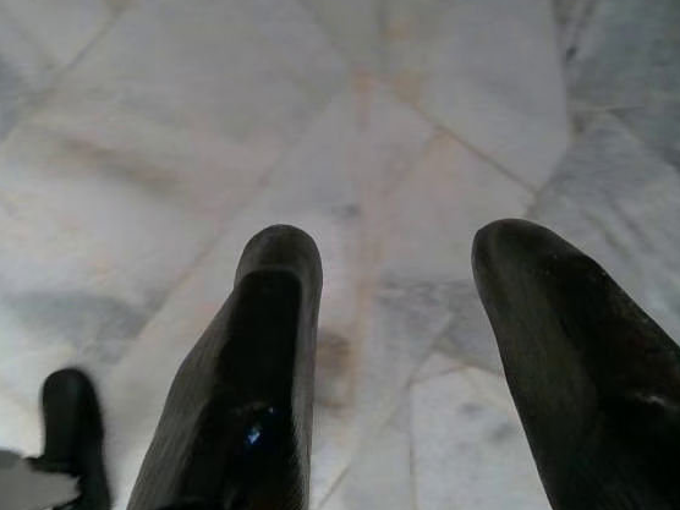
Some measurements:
Query: If you measured straight from the pale marble floor tiles near <185, 130> to pixel <45, 129> with a ruler, what would you get? Tell me briefly.
Result: Close to 0.193 meters.
Query: What's the distance from my viewpoint to the pale marble floor tiles near <185, 130>? Tell me briefly.
Result: 0.669 meters.
Query: Estimate the camera's range to pixel <45, 129>. Tell me briefly.
Result: Looks like 0.662 meters.
Query: How far away does pixel <69, 94> sit from the point where this was shot? Answer in a sentence.
Result: Its depth is about 0.668 meters.
Query: Distance of pixel <21, 221> from the lens? Tell me briefly.
Result: Approximately 0.650 meters.
Query: Give me the direct distance from pixel <629, 250> to pixel <416, 255>. Tell me briefly.
Result: 0.295 meters
Query: What is the distance between the camera and pixel <72, 482>? Tell me briefly.
Result: Around 0.558 meters.
